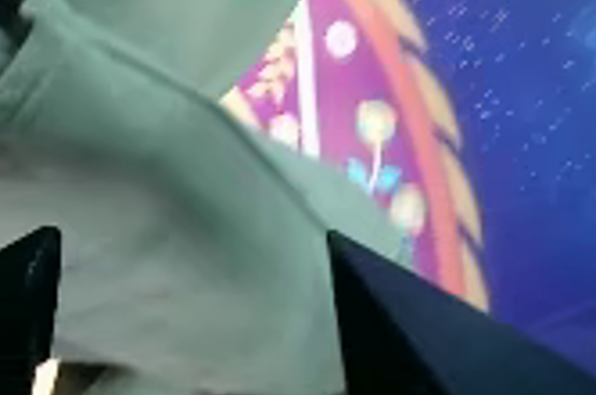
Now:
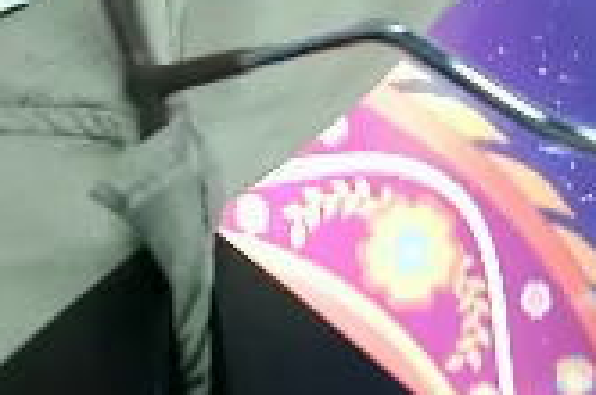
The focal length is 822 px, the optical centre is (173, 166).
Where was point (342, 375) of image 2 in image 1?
on the gripper
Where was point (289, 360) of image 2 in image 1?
on the gripper
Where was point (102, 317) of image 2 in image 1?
on the gripper
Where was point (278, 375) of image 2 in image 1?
on the gripper
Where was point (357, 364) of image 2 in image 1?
on the gripper
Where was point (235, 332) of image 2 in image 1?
on the gripper
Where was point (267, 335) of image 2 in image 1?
on the gripper
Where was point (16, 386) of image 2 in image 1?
on the gripper
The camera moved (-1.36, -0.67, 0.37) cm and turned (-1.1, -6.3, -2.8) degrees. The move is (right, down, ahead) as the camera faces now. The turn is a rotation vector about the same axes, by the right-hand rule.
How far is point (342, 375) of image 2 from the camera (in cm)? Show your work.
Match in image 1: it moves with the camera, so can't triangulate
Depth ≈ 10.4 cm
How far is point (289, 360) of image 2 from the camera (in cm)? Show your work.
Match in image 1: it moves with the camera, so can't triangulate
Depth ≈ 10.8 cm
